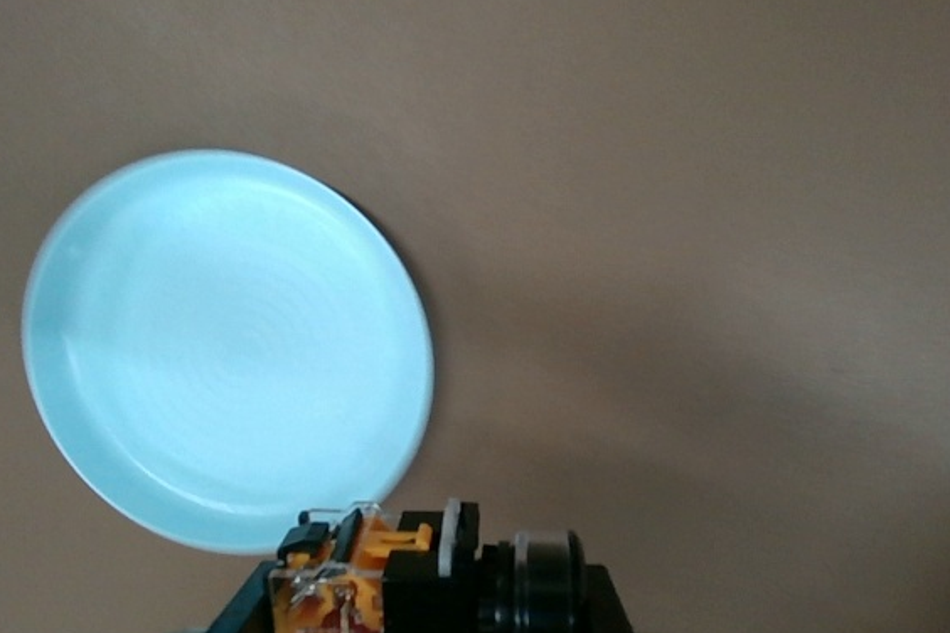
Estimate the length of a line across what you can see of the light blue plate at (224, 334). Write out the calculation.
Real size: about 18.2 cm
Edges: (49, 428), (400, 264)
Size in the image = sqrt((400 - 49)^2 + (428 - 264)^2) = 387 px
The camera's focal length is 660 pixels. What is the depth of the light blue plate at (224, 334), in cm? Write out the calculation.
Depth = focal length * real size / size in the image = 660 * 18.2 / 387 = 31.0 cm
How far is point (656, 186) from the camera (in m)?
0.291
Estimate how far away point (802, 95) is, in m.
0.281
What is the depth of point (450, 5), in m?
0.276
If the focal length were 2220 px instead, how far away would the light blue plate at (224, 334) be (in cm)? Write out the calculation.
Depth = focal length * real size / size in the image = 2220 * 18.2 / 387 = 104.4 cm
